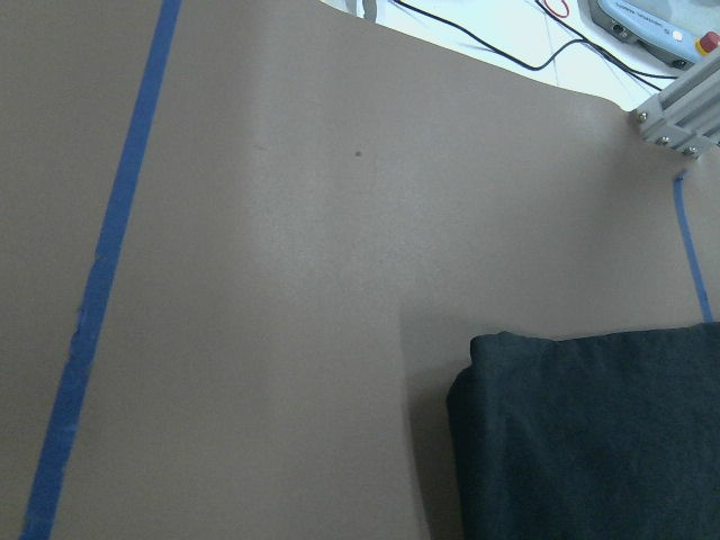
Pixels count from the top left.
**Question:** What's the range from the camera to pixel (95, 179)? (in metres)
**Answer:** Around 0.250 metres

**Question:** Which is nearer to the camera, would you say: pixel (287, 26) or pixel (147, 435)?
**Answer:** Pixel (147, 435)

**Question:** depth of pixel (464, 476) relative to pixel (99, 522), how much more
(in metres)
**Answer:** Around 0.055 metres

**Question:** In this photo, does pixel (114, 174) lie less than 0.4 metres from the point the shot was taken from?
**Answer:** Yes

